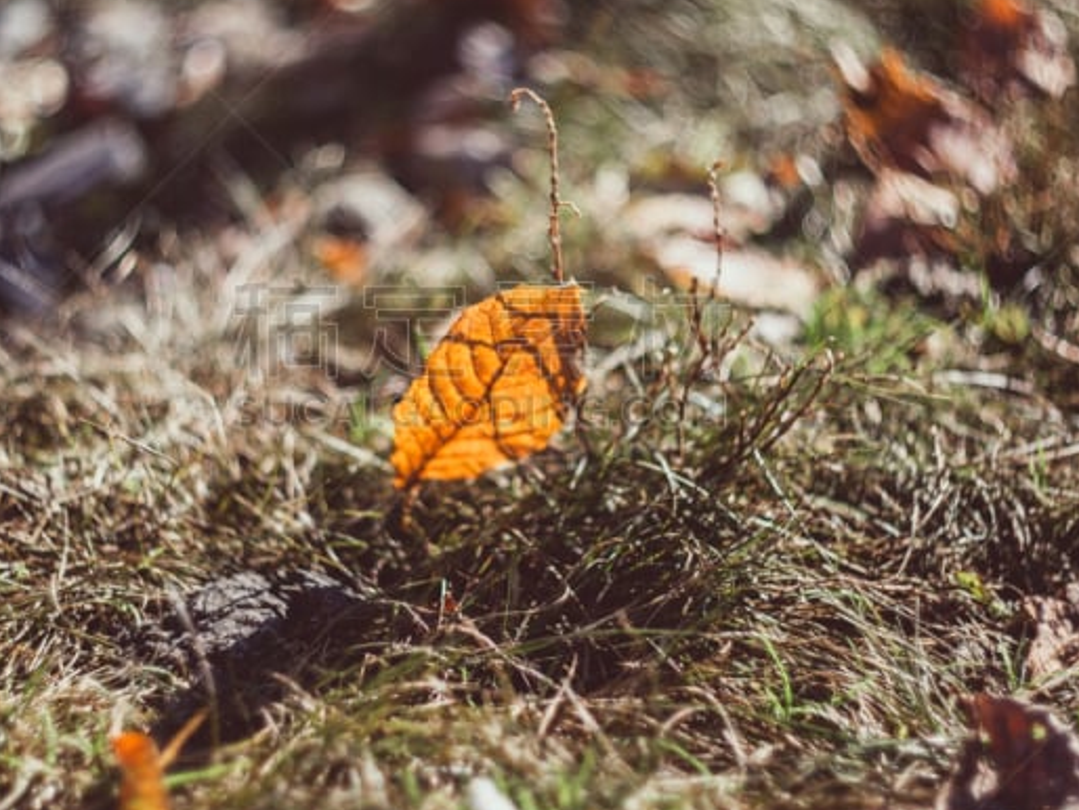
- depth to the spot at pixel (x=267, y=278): 50.1cm.
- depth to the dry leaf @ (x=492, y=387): 32.5cm.
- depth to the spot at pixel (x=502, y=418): 33.2cm.
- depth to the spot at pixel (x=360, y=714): 30.2cm.
